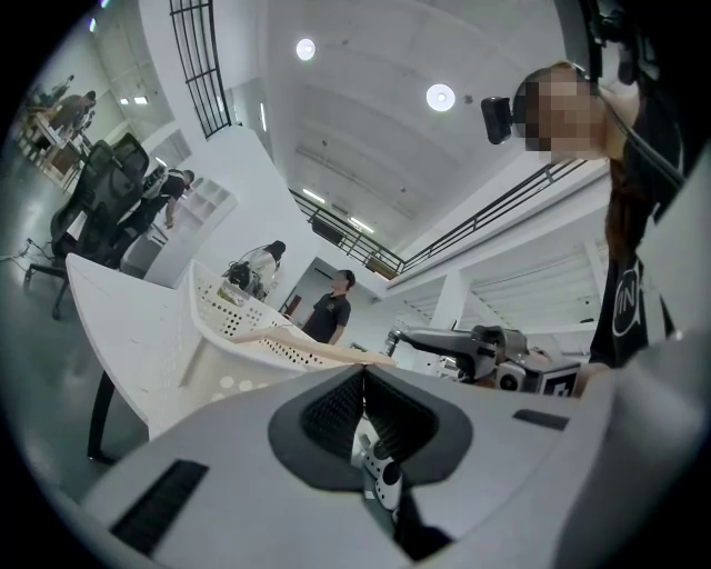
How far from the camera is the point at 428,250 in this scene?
3.797 meters

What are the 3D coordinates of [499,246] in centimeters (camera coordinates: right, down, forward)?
(150.4, -40.4, 145.9)

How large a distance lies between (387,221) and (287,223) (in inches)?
184.91

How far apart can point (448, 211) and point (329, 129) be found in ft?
14.021

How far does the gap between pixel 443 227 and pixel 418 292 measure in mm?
2394

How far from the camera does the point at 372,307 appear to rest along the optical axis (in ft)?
16.578

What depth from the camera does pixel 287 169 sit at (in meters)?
5.582

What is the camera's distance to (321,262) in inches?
165.77

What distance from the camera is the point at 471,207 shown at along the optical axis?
3.331 meters

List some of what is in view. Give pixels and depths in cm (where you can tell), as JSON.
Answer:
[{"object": "container", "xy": [240, 323], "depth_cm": 36.8}, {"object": "hanger", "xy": [321, 350]}]

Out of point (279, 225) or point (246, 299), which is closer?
point (246, 299)

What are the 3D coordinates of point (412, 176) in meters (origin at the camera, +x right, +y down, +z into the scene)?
(1.594, -3.155, 4.291)

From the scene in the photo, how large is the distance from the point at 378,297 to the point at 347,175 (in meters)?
4.400

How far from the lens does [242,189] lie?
2343 mm

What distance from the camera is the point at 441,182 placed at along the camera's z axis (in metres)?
4.002

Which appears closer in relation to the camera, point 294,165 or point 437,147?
point 437,147

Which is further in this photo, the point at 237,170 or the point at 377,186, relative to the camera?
the point at 377,186

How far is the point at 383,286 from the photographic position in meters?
4.299
